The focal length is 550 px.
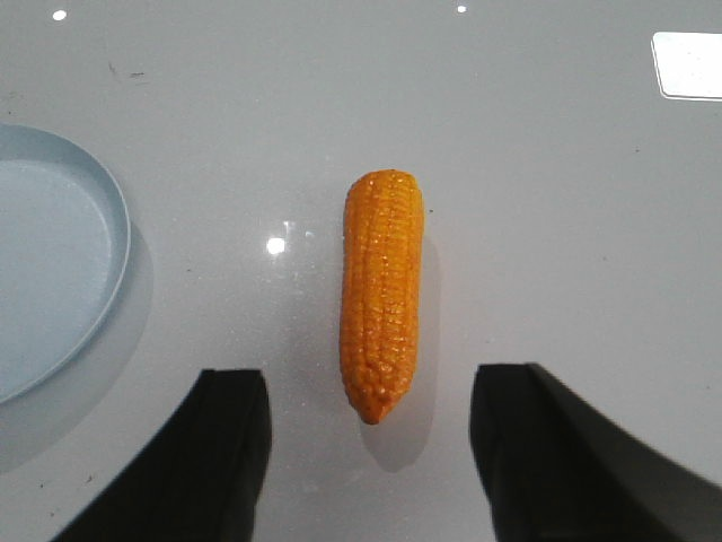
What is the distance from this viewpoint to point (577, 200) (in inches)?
13.26

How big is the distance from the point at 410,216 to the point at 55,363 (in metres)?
0.205

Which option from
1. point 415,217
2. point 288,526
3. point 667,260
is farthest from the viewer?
point 667,260

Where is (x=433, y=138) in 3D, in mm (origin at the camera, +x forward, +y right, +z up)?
(366, 50, 79)

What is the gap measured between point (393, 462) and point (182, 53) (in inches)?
12.93

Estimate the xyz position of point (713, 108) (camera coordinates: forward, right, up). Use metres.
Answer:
(0.365, 0.232, 0.097)

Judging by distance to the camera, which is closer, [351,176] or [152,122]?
[351,176]

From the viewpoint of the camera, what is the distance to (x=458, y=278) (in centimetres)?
31.6

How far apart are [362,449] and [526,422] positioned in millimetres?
193

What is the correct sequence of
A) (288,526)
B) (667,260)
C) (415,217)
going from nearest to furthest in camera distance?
(288,526), (415,217), (667,260)

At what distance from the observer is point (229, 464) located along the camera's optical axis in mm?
83

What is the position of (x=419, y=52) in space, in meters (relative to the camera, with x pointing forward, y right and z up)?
(0.406, 0.045, 0.149)

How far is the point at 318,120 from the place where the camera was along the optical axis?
38.0 cm

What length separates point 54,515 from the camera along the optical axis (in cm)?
26.6

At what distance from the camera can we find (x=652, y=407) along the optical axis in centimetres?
27.6

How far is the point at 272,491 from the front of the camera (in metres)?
0.266

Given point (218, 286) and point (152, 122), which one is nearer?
point (218, 286)

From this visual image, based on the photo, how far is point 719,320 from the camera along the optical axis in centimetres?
29.6

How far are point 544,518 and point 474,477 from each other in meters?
0.200

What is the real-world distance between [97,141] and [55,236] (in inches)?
3.00

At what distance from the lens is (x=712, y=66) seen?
384mm
